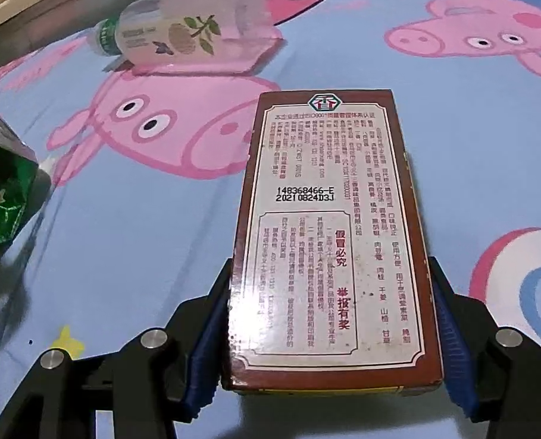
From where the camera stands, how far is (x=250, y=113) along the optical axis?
0.725ft

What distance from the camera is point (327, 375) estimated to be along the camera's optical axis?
87 mm

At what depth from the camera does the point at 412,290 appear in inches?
3.76

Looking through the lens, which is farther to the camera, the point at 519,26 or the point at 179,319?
the point at 519,26

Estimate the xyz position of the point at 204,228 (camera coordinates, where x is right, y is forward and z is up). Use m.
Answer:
(-0.031, 0.172, -0.005)

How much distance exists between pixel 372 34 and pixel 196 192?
18.8 centimetres

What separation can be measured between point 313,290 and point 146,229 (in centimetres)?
11.2

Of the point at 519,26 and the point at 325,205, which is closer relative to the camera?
the point at 325,205

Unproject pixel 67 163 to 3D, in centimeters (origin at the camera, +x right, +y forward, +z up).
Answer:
(-15.4, 24.3, 3.7)

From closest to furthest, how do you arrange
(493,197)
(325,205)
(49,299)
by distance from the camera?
(325,205) < (493,197) < (49,299)

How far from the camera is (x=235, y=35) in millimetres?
237

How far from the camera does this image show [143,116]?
0.832 ft

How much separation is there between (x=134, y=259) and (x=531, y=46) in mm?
303

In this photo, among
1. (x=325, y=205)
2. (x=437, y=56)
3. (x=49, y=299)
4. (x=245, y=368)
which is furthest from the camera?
(x=437, y=56)

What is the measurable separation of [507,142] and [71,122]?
0.330 meters

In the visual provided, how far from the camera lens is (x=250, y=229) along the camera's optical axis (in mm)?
114

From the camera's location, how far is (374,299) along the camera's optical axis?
95 millimetres

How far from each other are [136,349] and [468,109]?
0.641 feet

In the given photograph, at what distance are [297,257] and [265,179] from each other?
3.2 centimetres

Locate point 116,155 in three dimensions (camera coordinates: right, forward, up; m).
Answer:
(-0.105, 0.230, 0.040)

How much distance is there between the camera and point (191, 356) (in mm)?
82

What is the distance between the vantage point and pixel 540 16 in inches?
9.01

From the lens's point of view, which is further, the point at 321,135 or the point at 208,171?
the point at 208,171
